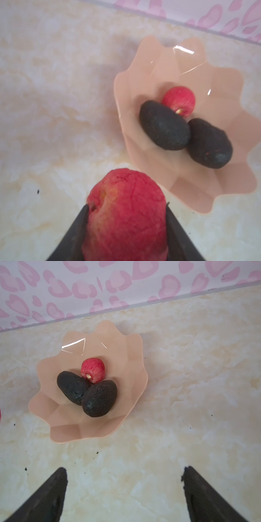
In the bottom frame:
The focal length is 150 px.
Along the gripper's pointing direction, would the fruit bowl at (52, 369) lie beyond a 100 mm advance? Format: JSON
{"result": true}

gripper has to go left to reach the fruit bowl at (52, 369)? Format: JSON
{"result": true}

